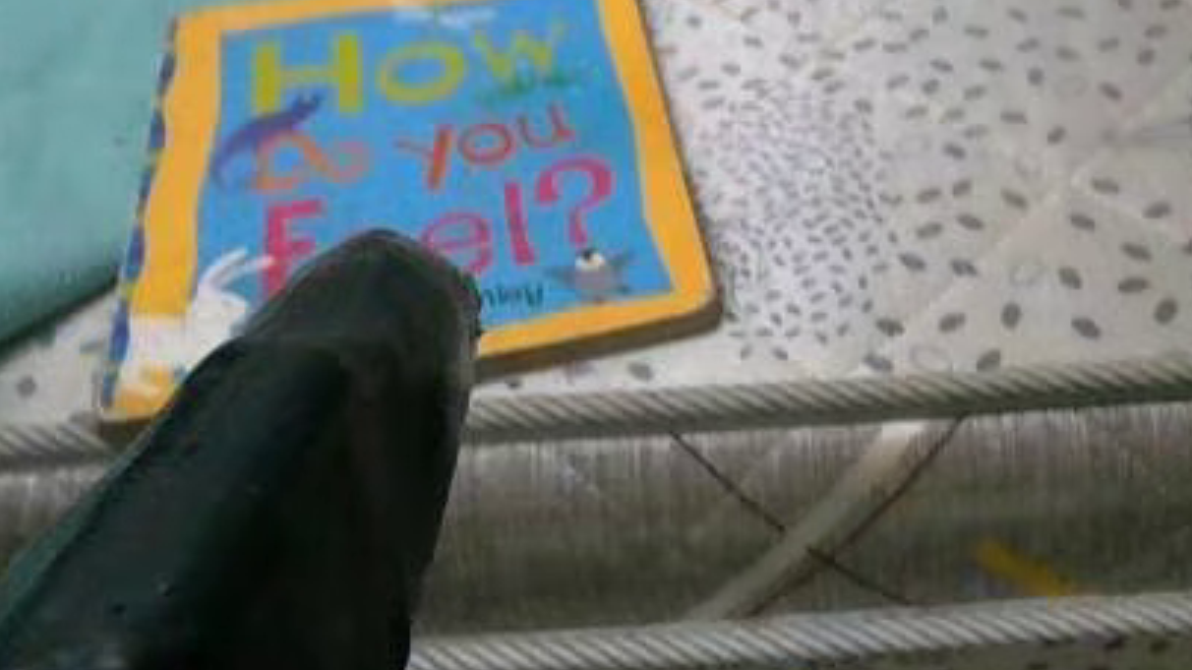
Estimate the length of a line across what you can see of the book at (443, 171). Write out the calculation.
True size ~ 17.2 cm
Edges: (137, 221), (673, 135)
Apparent size = sqrt((673 - 137)**2 + (221 - 135)**2) = 543 px
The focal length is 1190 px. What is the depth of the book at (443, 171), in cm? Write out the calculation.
Distance = focal length * true size / apparent size = 1190 * 17.2 / 543 = 37.7 cm
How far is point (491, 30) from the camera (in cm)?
44.0
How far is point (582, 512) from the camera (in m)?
0.329
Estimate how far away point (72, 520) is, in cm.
6.3
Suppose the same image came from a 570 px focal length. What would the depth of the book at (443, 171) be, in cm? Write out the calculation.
Distance = focal length * true size / apparent size = 570 * 17.2 / 543 = 18.1 cm
